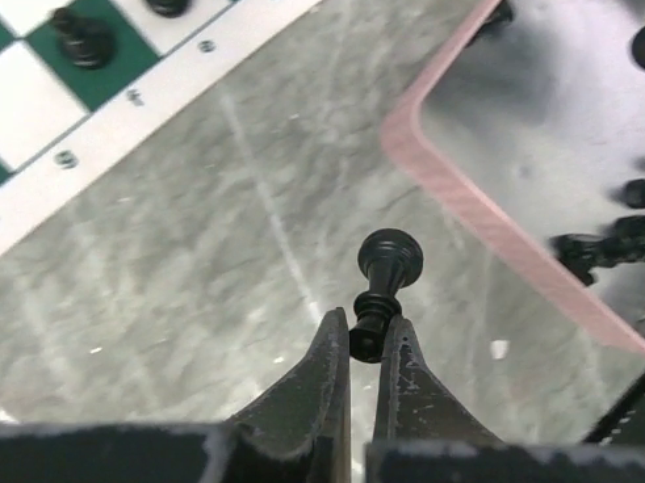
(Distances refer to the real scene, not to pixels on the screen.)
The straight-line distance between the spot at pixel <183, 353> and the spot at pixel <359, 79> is 5.7 in.
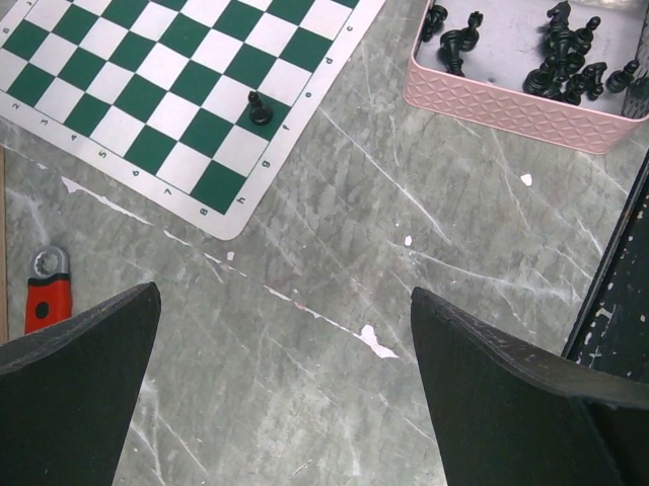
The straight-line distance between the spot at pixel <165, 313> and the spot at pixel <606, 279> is 13.4 in.
